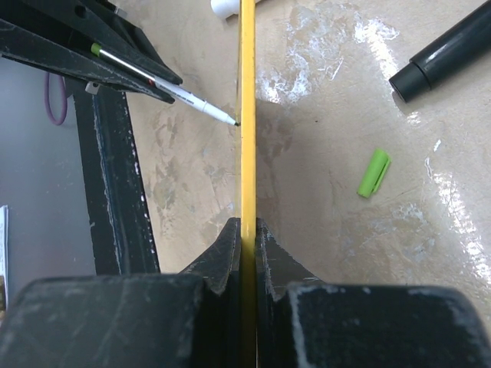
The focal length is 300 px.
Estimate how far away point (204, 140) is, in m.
0.359
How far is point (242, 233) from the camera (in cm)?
11.4
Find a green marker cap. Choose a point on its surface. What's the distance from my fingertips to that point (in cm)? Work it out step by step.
Where the fingertips would meet: at (248, 225), depth ~ 14.9 cm
Green marker cap: at (379, 164), depth ~ 25.1 cm
Ahead = object depth - fingertip depth = 25.1 - 14.9 = 10.2 cm
Right of the fingertips ~ 10.8 cm
Down from the fingertips ~ -3.8 cm
Straight-line distance = sqrt(ahead**2 + right**2 + down**2) = sqrt(10.2**2 + 10.8**2 + (-3.8)**2) = 15.3 cm
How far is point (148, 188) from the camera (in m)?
0.398
